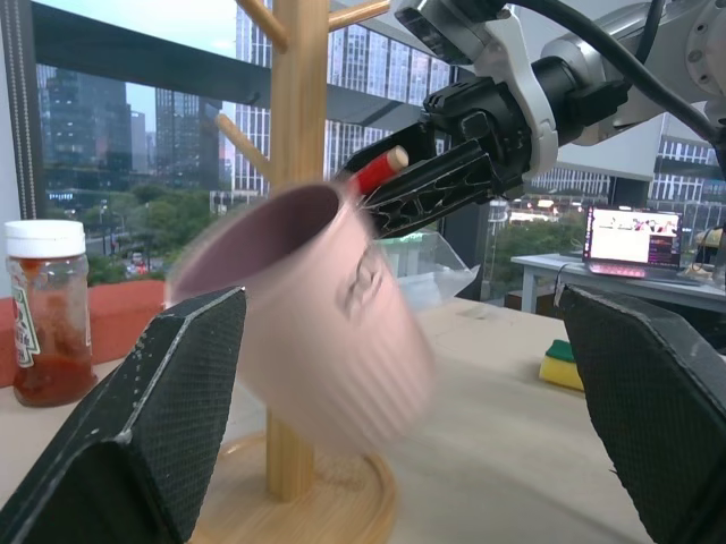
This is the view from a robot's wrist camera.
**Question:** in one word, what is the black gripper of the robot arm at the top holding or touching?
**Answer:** mug

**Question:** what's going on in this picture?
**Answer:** a robot workspace by big city-view windows, with a cup near a wooden rack on a table, another robot arm behind it, and a jar, a sponge and a laptop around.

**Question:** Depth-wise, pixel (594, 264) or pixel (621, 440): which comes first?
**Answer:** Pixel (621, 440) is nearer.

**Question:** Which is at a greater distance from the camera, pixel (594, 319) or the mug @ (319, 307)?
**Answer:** The mug @ (319, 307) is farther.

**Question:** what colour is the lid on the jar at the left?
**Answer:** white

